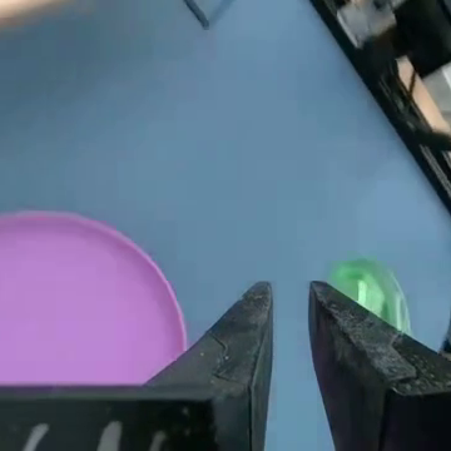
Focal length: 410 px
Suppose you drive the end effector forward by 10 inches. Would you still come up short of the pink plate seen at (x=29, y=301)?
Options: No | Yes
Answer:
No
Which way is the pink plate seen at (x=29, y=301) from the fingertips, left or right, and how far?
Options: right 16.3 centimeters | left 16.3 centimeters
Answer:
left 16.3 centimeters
